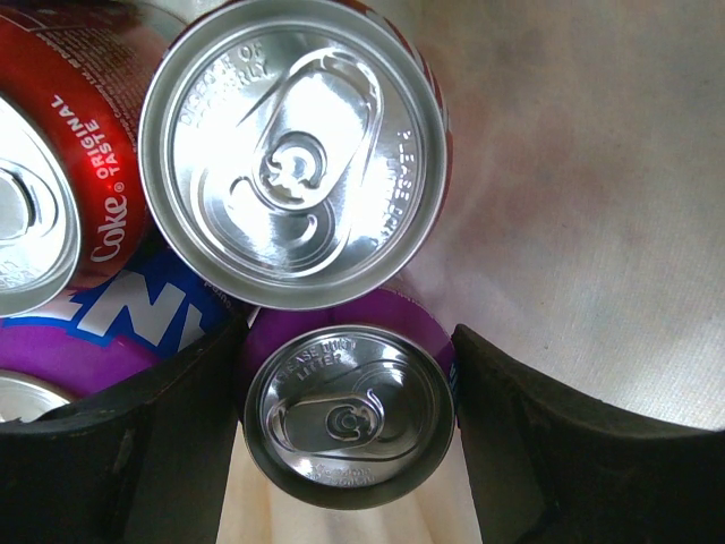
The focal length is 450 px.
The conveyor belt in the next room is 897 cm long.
Operator: How much is the distance from the purple drink can near x=351, y=421 to the point near x=101, y=194, in millimetres? Format: JSON
Robot: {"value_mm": 76}
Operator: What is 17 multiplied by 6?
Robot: It's 102.
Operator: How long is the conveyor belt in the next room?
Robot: The conveyor belt is 897 cm long.
Operator: What's the depth of the purple drink can near x=351, y=421 in this frame, in millimetres? Format: JSON
Robot: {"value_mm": 109}
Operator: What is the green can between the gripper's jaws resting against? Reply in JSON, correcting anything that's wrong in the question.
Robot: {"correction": "The can between the jaws is purple, not green.", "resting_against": "It appears to be next to other drink cans."}
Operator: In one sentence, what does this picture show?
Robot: It shows a dark two-fingered gripper positioned around a drink can beside a cluster of other cans.
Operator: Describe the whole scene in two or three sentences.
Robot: Several drink cans are grouped on the left and in the middle of the view, with their silver tops showing. Two dark gripper fingers reach in from the bottom on either side of one can. The right side is mostly a pale, shiny surface with a faint reddish patch.
